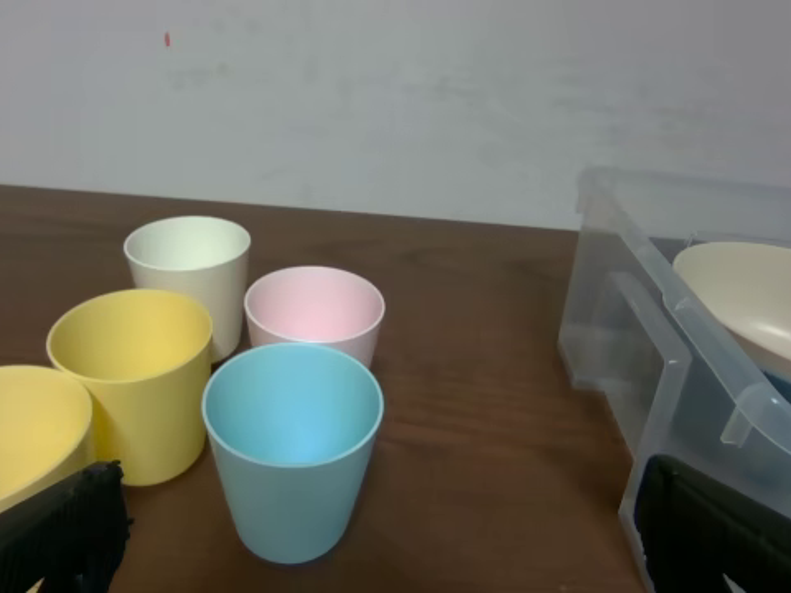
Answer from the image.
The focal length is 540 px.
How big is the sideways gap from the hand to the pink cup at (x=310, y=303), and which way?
3.8 cm left, roughly.
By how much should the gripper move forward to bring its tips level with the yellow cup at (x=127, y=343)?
18.4 cm or so.
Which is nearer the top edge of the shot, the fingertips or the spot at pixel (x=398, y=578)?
The fingertips are nearer the top of the shot than the spot at pixel (x=398, y=578).
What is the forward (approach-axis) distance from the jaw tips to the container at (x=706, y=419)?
The container at (x=706, y=419): 10.7 cm.
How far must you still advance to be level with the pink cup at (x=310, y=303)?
Still 22.8 cm.
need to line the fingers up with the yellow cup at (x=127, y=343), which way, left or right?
From what I can see, left.
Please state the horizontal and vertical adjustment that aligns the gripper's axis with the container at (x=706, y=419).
Aligning the claw with the container at (x=706, y=419) in the gripper frame takes 14.0 cm right and 7.1 cm down.
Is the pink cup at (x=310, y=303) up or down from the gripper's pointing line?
To aim directly at the pink cup at (x=310, y=303), the end effector must shift, in its own frame, down.
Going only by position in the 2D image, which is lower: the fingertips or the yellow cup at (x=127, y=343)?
In the 2D image, the fingertips appear lower than the yellow cup at (x=127, y=343).
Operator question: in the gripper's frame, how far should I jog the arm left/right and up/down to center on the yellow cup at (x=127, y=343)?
It's 13.5 cm left and 8.1 cm down in the gripper's frame.
